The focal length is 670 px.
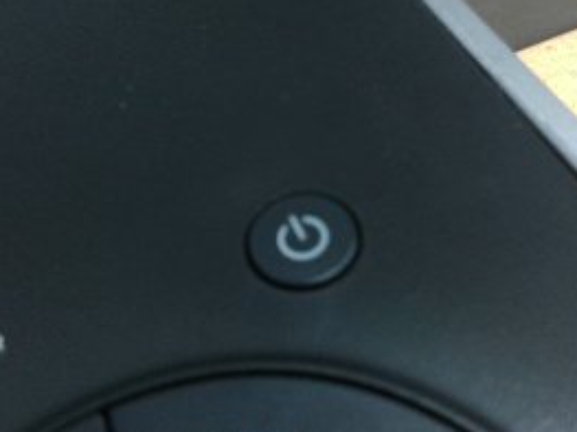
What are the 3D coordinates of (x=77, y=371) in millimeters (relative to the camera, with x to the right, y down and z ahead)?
(-20, 15, 66)

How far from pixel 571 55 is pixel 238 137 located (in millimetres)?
497

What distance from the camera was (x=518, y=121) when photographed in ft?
0.256

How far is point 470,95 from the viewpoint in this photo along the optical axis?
0.081 metres

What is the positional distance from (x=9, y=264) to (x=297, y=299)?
0.031 m

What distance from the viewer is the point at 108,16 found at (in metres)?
0.098

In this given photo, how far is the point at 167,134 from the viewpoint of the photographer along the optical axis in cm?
8.3

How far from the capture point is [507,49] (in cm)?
8.6

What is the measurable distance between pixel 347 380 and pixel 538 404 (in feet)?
0.056

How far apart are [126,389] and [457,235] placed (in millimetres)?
36

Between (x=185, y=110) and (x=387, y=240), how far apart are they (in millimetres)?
32

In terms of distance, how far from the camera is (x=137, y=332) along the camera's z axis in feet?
0.221

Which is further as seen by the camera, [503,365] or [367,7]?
[367,7]

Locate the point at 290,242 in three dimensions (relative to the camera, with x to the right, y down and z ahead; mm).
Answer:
(0, 3, 71)

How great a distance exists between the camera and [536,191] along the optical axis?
72 millimetres

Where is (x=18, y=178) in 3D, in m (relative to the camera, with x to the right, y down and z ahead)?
(-0.032, -0.004, 0.081)

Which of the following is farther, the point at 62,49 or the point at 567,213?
the point at 62,49

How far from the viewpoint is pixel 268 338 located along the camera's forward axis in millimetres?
65

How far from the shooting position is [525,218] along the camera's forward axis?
7.0cm

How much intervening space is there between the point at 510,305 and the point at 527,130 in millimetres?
23
